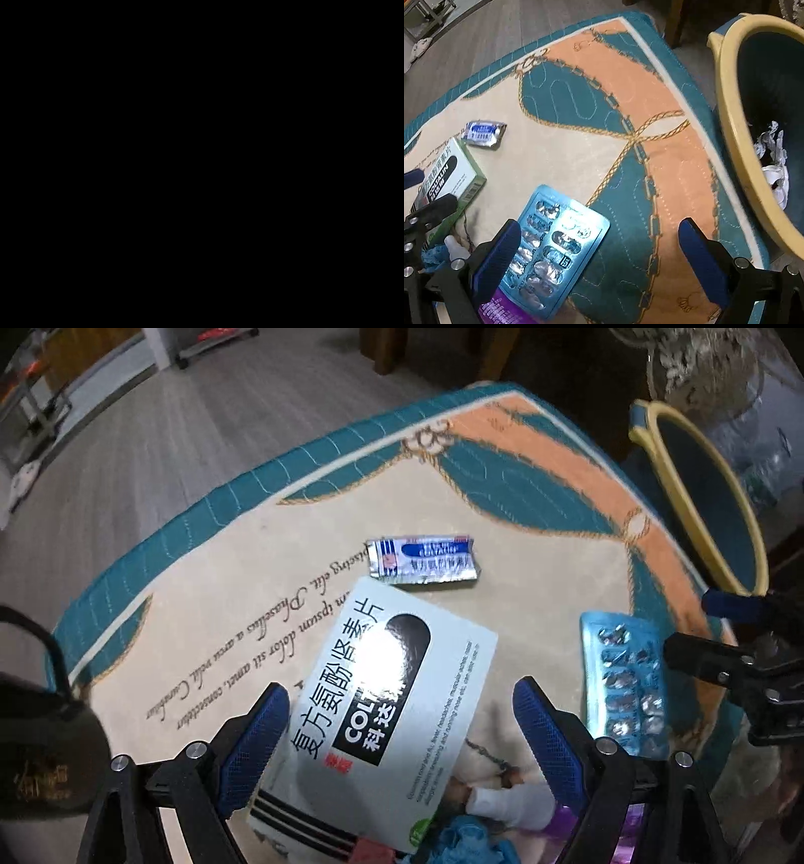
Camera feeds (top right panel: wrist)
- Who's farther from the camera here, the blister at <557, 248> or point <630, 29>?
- Point <630, 29> is the farther one.
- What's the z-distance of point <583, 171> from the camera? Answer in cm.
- Somewhere near 16.1 centimetres.
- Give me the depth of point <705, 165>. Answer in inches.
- That's 5.6 inches.
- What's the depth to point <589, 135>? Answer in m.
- Maybe 0.171 metres.
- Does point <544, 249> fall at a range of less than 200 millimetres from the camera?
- yes
